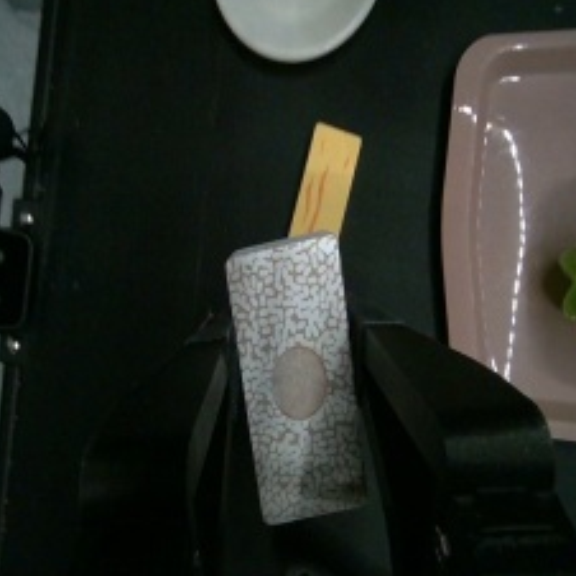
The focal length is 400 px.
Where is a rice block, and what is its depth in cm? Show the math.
Position in the image: (296, 406)
Opposite edges: (244, 386), (350, 371)
Size in pixels = √((350 - 244)² + (386 - 371)²) = 107 px
Actual size ≈ 3.2 cm
Depth = focal length · actual size / size in pixels = 400 · 3.2 / 107 = 12.0 cm
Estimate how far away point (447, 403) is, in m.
0.079
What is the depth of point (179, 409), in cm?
8.3
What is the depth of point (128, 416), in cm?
8.2
